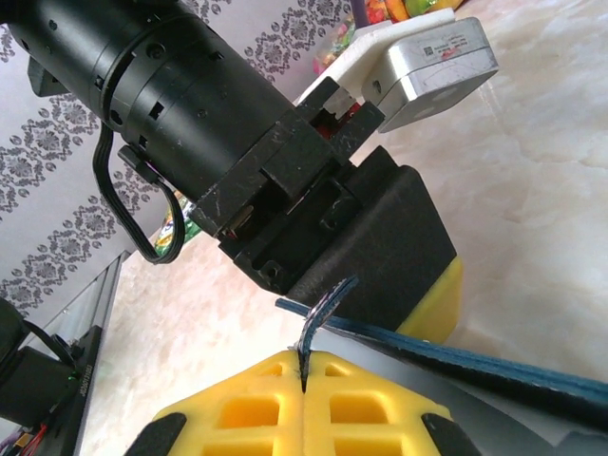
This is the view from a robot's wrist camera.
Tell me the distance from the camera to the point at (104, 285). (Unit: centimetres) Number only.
60.1

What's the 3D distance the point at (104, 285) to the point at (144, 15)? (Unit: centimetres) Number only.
57.0

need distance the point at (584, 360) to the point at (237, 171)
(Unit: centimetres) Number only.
13.7

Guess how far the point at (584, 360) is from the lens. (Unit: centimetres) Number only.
13.2

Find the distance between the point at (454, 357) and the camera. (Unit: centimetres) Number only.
9.1

